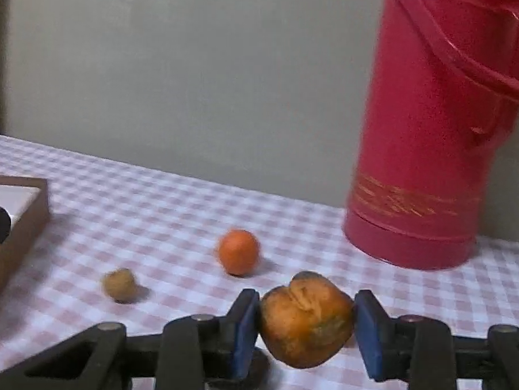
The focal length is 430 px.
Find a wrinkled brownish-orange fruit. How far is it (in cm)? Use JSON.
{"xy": [306, 317], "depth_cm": 12.7}
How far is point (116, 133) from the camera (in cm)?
61.9
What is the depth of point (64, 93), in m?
0.619
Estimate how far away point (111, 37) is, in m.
0.571
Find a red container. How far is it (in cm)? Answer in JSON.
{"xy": [456, 52], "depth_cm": 29.7}
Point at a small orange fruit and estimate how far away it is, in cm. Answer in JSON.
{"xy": [239, 247], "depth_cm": 35.2}
